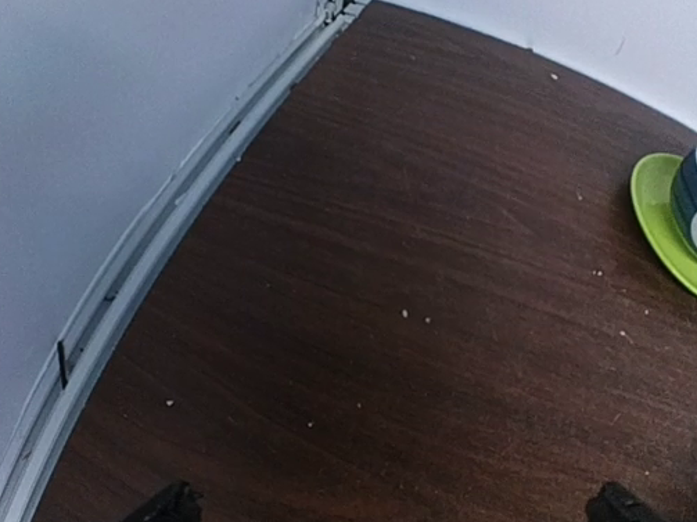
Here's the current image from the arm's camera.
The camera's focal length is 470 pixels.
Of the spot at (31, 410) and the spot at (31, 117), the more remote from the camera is the spot at (31, 410).
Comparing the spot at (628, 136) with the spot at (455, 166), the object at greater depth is the spot at (628, 136).
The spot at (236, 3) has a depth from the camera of 32.0 centimetres.
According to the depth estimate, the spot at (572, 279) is 27.7 centimetres from the camera.
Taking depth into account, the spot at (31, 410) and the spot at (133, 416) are 8.8 centimetres apart.
